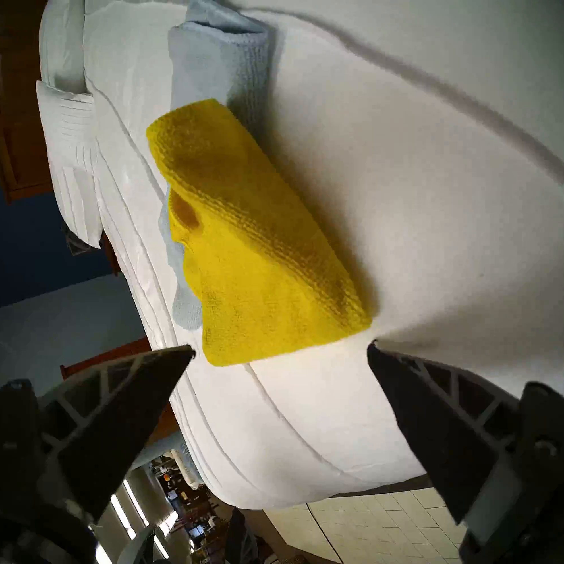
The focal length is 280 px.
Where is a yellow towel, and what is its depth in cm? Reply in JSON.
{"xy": [302, 310], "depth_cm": 12.2}
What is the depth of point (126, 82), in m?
0.396
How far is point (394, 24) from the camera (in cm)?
7.6
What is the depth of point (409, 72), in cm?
7.8
